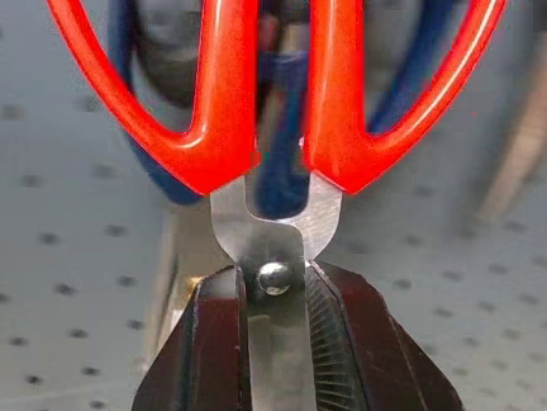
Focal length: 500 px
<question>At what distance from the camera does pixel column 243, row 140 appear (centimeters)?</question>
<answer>Close to 8.6 cm.</answer>
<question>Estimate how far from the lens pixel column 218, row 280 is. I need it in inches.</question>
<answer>Depth: 3.4 in.</answer>
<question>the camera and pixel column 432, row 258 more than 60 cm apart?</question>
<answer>No</answer>
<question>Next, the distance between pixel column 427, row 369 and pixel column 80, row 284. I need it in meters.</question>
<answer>About 0.171 m, straight-line.</answer>
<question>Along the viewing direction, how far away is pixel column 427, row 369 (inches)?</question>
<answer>Somewhere near 2.8 in.</answer>
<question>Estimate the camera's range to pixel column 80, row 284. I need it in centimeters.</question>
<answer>20.5 cm from the camera.</answer>
